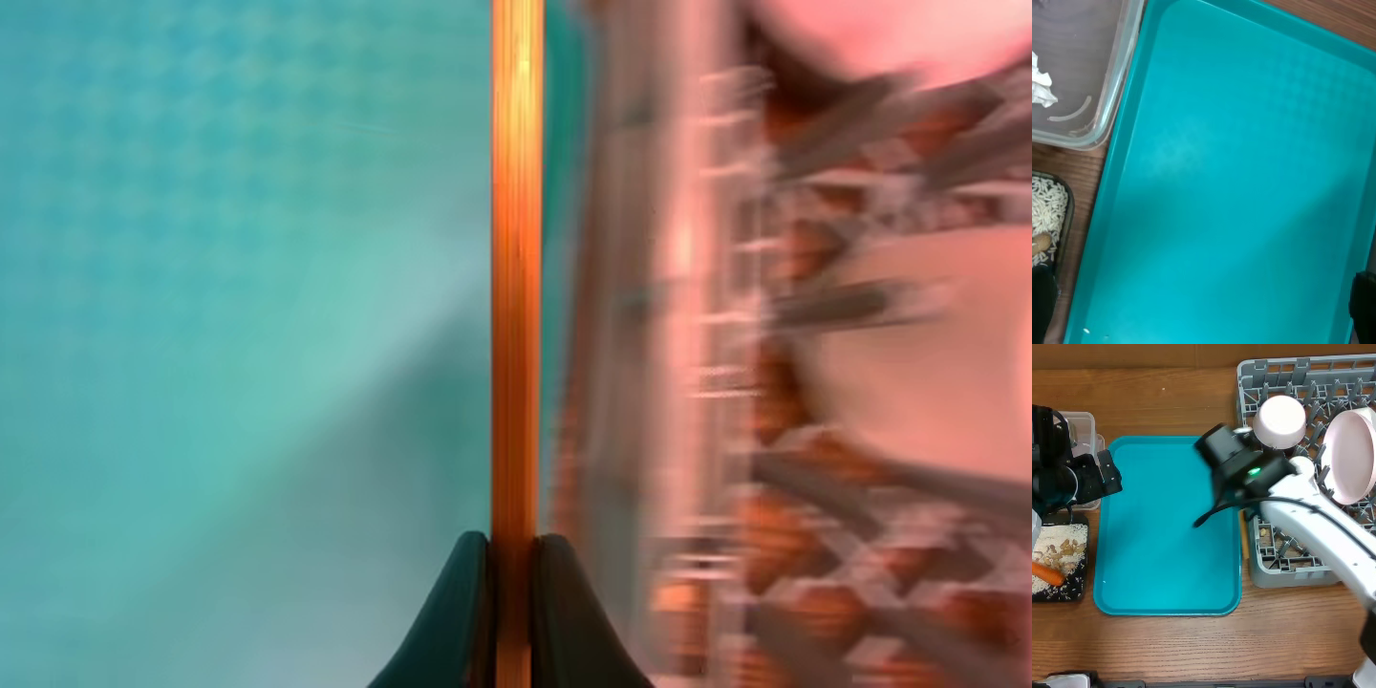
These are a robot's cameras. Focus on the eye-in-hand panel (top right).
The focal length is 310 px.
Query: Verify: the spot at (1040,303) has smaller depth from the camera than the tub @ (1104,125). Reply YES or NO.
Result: YES
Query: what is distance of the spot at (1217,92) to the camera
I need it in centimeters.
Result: 30.6 cm
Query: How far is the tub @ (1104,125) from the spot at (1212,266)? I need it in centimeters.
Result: 19.3 cm
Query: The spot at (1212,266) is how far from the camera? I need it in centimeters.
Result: 31.3 cm
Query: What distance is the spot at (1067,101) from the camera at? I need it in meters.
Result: 0.265 m
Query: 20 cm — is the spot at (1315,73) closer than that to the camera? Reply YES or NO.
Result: NO
